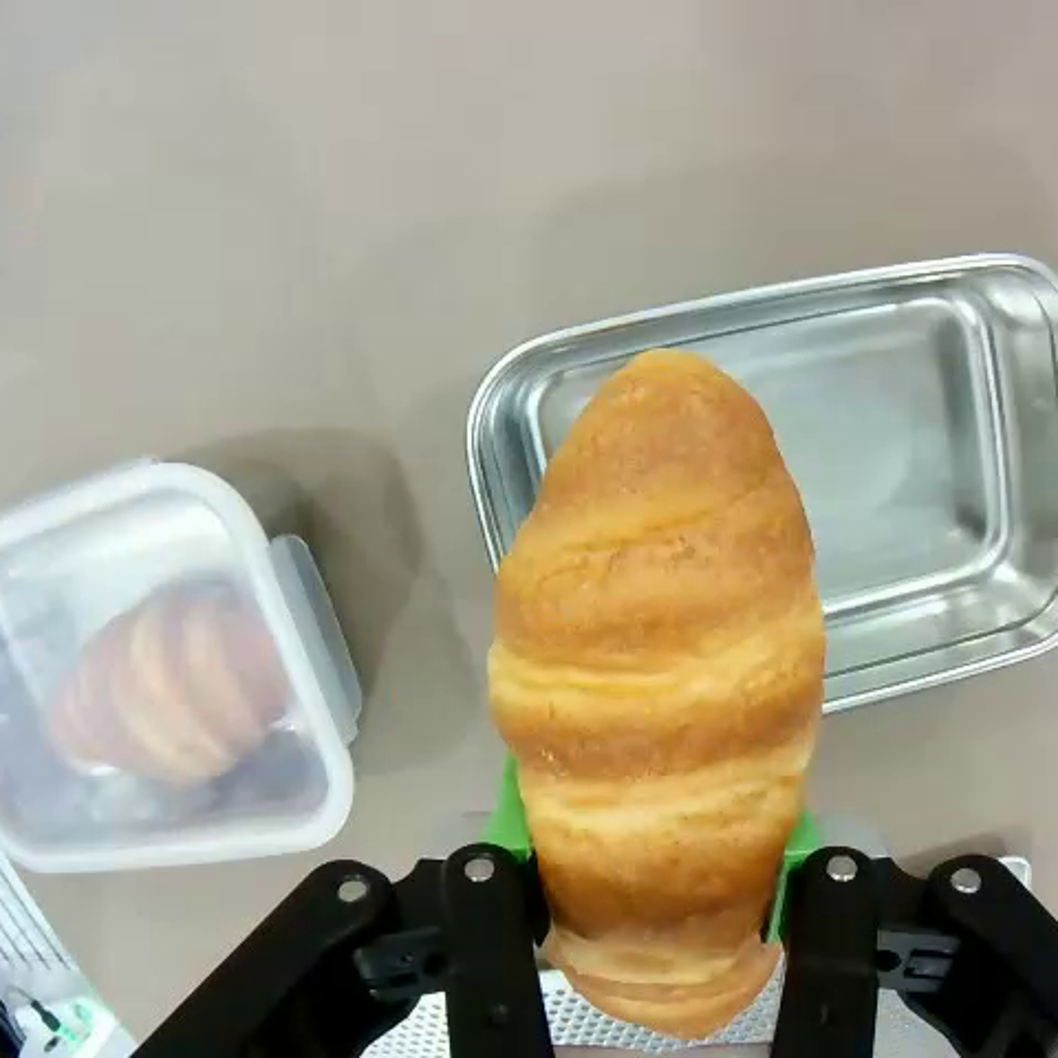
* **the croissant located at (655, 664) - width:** 4.7 cm
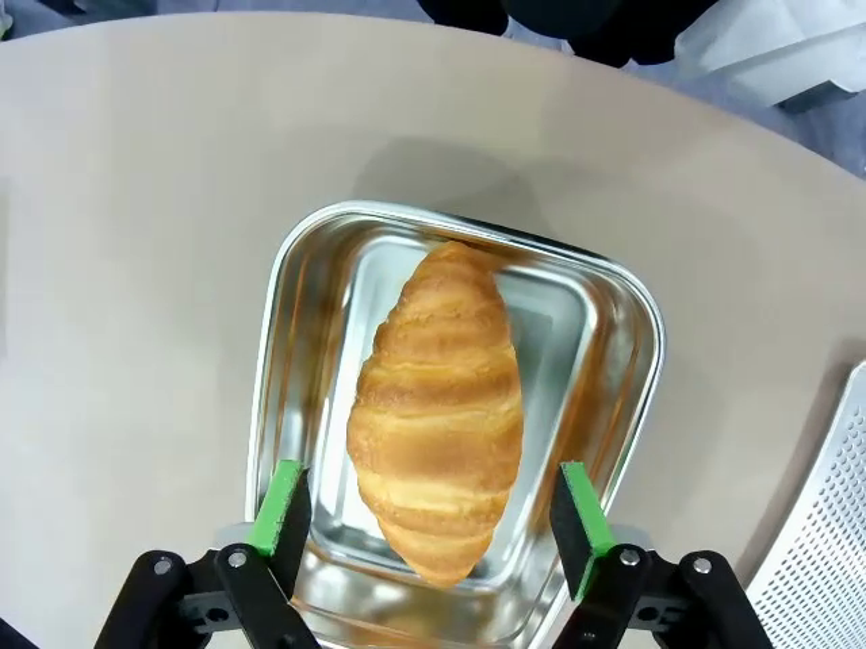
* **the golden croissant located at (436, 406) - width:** 6.4 cm
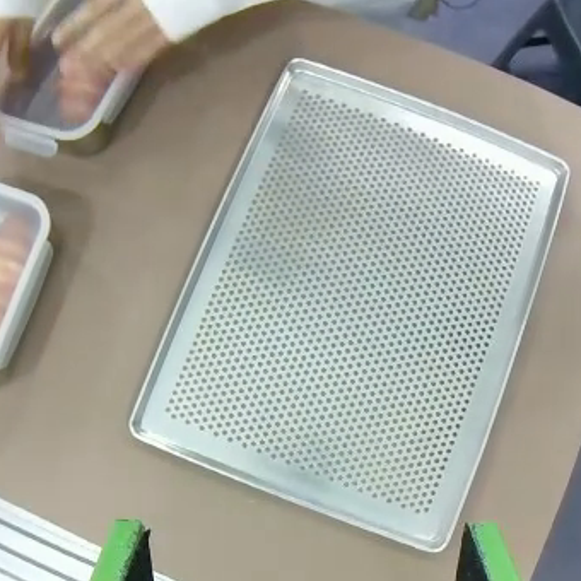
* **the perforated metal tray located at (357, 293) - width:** 31.1 cm
